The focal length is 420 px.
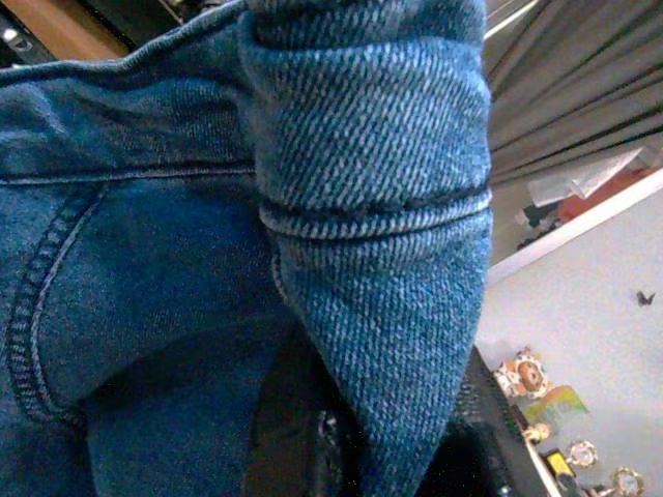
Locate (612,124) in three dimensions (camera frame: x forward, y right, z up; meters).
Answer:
(1.059, 0.717, 0.305)

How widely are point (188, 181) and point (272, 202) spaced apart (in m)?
0.05

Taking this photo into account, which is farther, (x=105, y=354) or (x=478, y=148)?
(x=105, y=354)

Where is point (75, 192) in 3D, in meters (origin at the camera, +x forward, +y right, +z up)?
(0.113, -0.069, 0.014)

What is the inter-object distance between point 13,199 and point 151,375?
0.205ft

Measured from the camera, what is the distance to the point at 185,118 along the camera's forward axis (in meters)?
0.09

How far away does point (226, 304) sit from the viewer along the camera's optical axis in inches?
4.01

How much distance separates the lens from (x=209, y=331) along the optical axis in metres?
0.11

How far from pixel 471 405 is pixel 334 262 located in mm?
28

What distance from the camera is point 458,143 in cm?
6.1

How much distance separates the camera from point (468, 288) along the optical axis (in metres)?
0.06

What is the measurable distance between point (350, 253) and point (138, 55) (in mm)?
70

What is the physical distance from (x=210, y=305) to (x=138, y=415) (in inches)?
1.72

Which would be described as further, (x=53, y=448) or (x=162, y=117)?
(x=53, y=448)

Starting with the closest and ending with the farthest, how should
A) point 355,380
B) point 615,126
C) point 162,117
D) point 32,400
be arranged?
point 355,380 < point 162,117 < point 32,400 < point 615,126

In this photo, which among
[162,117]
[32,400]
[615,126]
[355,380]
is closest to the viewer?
[355,380]

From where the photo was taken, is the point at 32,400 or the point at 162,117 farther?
the point at 32,400

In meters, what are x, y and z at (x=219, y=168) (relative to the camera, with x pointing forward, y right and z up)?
(0.097, -0.026, 0.018)

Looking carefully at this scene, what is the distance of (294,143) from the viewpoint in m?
0.06

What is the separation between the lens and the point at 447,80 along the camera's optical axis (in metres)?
0.06

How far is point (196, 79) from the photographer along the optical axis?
88 millimetres

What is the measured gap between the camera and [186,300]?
104mm

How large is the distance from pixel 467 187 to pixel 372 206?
1.5 cm
